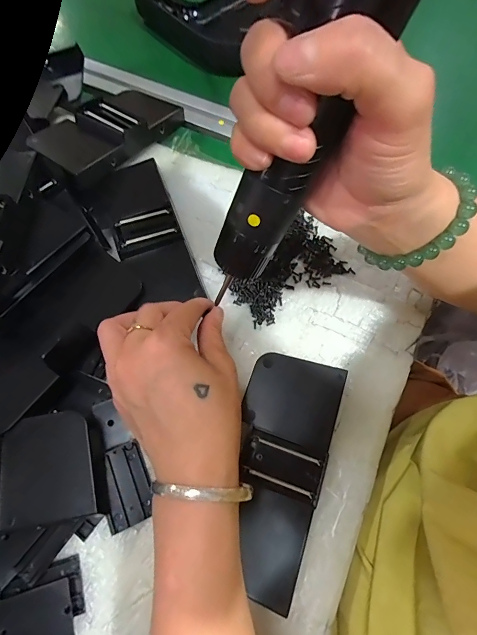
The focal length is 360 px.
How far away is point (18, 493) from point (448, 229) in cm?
31.4

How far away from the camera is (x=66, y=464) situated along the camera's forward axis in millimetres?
243

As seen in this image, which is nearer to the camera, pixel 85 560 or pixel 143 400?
pixel 143 400

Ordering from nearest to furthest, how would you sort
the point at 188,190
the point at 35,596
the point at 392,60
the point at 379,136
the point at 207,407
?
the point at 392,60
the point at 379,136
the point at 207,407
the point at 35,596
the point at 188,190

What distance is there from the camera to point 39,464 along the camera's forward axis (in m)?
0.243

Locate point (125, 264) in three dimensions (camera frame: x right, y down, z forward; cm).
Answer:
(-10.0, -4.8, 31.7)

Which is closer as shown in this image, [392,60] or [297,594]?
[392,60]

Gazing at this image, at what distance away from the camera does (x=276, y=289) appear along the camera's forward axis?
0.329m

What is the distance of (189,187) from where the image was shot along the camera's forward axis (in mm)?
374

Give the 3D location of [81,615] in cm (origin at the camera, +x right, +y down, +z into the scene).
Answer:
(-10.5, 20.0, 23.9)

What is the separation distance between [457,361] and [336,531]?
66.5cm

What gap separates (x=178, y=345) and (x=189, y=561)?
10.5 centimetres

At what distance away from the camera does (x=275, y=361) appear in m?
0.287

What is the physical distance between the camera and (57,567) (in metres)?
0.249

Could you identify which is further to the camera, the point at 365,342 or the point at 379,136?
the point at 365,342

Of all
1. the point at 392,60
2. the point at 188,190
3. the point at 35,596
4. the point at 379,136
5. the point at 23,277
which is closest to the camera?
the point at 392,60

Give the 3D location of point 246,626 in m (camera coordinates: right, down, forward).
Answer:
(0.004, 0.150, 0.173)

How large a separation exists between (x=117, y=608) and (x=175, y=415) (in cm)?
16.4

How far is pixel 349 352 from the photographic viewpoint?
0.306 metres

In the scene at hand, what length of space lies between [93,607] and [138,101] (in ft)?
1.581

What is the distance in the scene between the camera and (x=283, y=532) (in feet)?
0.794

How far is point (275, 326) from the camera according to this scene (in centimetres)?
31.8

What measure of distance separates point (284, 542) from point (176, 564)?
0.319 feet
